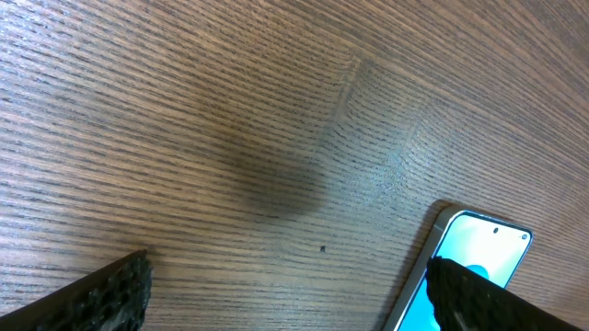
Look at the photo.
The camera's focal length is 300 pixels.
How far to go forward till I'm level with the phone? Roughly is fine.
Around 5 cm to go.

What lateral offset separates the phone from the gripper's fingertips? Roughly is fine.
That's 9 cm to the right.

